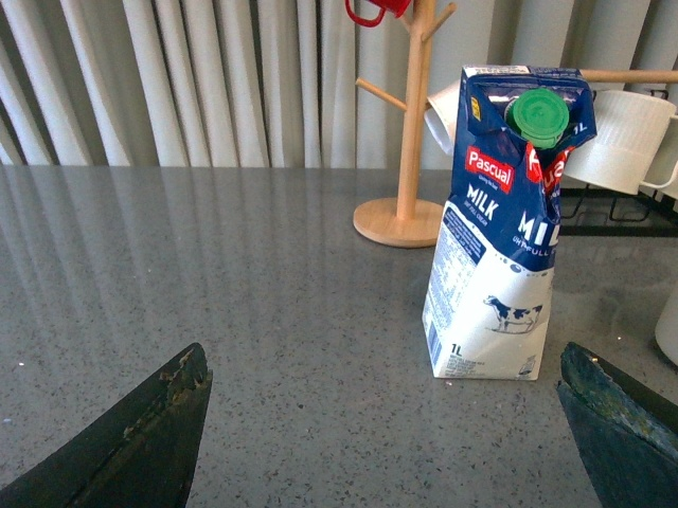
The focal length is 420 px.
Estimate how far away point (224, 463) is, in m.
0.242
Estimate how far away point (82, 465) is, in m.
0.064
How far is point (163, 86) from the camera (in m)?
0.662
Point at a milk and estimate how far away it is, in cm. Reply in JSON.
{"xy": [503, 227], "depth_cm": 24.1}
